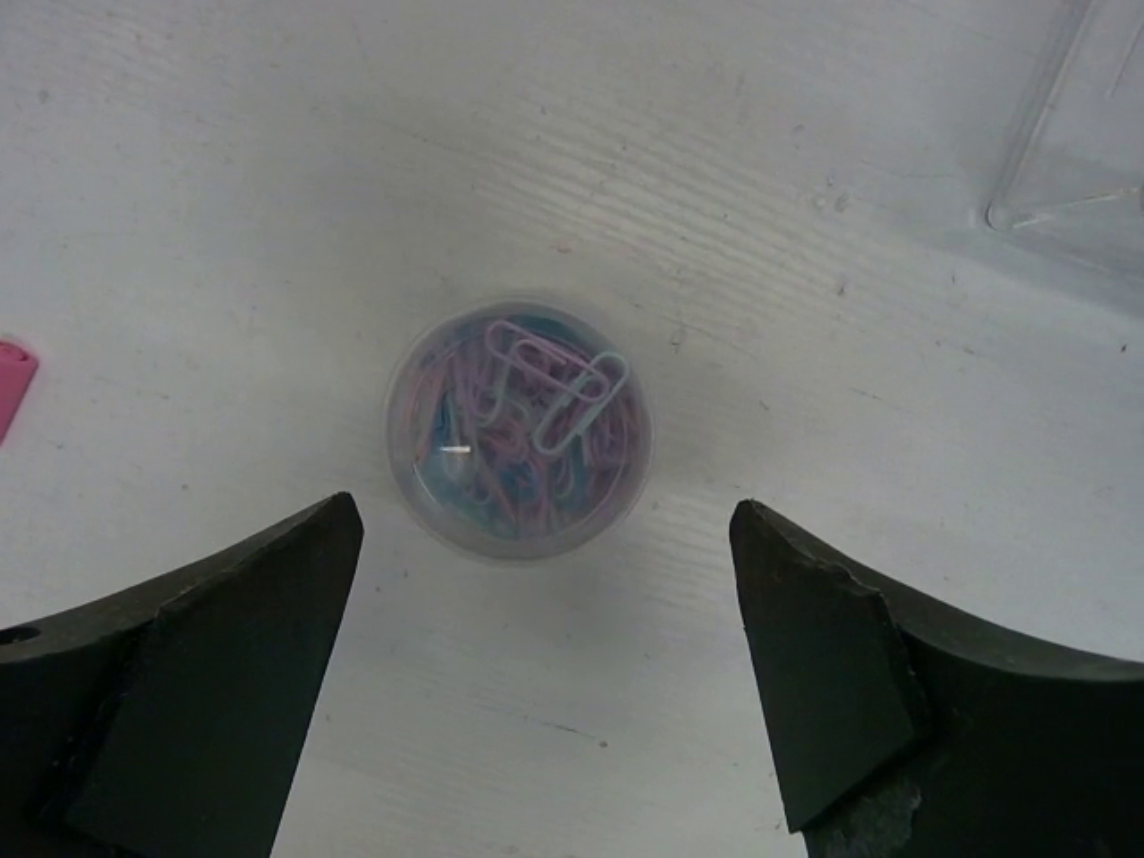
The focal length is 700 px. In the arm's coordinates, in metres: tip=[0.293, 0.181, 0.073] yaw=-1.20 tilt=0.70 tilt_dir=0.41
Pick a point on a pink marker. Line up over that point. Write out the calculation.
Pink marker: pixel (18, 361)
Where the gripper would land: (557, 459)
Gap right in the image: about -0.152 m
Gap up in the image: about 0.028 m
Image right, in the arm's axes = (cos(yaw), sin(yaw)) = (cos(-1.20), sin(-1.20)) = (0.362, -0.932)
Image up, in the arm's axes = (-sin(yaw), cos(yaw)) = (0.932, 0.362)
Move = gap right * image right + gap up * image up = -0.152 * (0.362, -0.932) + 0.028 * (0.932, 0.362) = (-0.029, 0.152) m
Goal = tip + move = (0.293, 0.181) + (-0.029, 0.152) = (0.264, 0.333) m
Distance to move = sqrt((-0.029)^2 + 0.152^2) = 0.155 m
Lined up before moving (within 0.02 m)? 0.155 >= 0.02, so no
